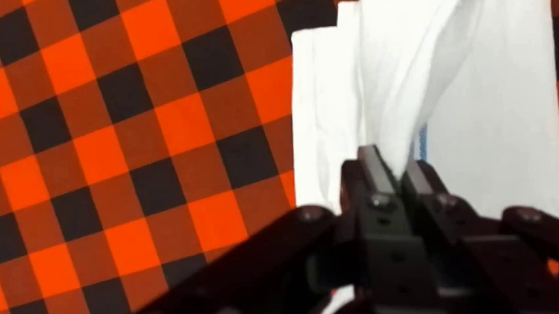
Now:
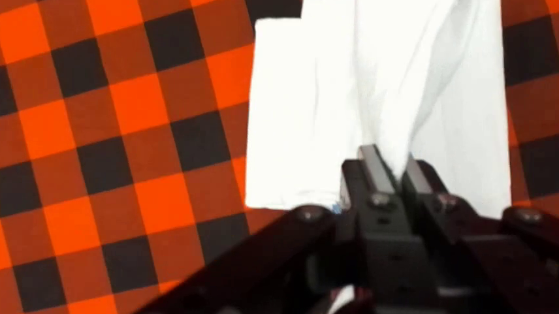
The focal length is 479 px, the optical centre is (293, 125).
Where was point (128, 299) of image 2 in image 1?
out of view
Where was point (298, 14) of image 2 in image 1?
[334, 23]
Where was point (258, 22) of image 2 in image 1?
[294, 34]
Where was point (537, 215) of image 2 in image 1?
on the gripper
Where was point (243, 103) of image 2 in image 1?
[286, 116]
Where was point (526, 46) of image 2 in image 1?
out of view
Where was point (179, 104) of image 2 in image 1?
[223, 121]
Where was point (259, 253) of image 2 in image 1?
on the gripper
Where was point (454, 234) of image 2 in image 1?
on the gripper
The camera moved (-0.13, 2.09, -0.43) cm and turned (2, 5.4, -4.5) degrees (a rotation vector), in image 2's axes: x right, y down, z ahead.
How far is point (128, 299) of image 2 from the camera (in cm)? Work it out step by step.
Same point in image 1: out of view, so can't triangulate
Depth ≈ 38.6 cm
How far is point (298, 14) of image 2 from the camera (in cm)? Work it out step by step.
Same point in image 1: (334, 23)
Lens distortion: small
Corrected for the turn = (334, 23) rotated by (-2, -5.4, 4.5) degrees = (296, 42)
Disparity in y = 42 - 14 = 28 px
Pixels from centre = 42 - 125 = -83 px
Depth = (focal length × move down - pixels from centre × move ahead) / disparity = (479 × 2.09 - (-83) × (-0.43)) / 28 = (1001.11 - 35.69) / 28 = 965.42 / 28 = 34.5 cm
